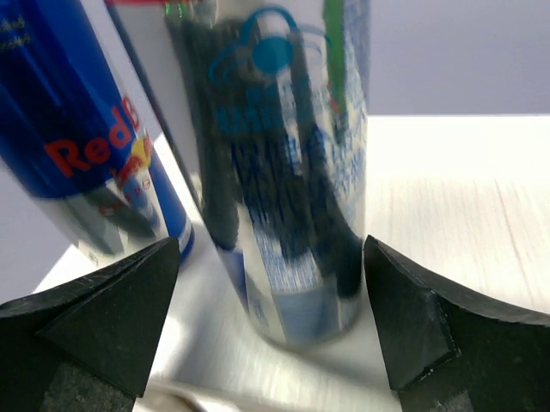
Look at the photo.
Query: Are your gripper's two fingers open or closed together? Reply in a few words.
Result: Open, with a gap between.
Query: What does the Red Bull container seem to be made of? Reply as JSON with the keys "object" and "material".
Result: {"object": "Red Bull can", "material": "metal"}
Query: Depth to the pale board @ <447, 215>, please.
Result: ~16.2 centimetres
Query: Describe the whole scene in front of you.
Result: Two dark gripper fingers reach in from the lower left and lower right, with a shiny, blurry cylindrical container between and beyond them. To its left is a blue and silver Red Bull can. Both are on a pale surface, with a plain greyish background behind.
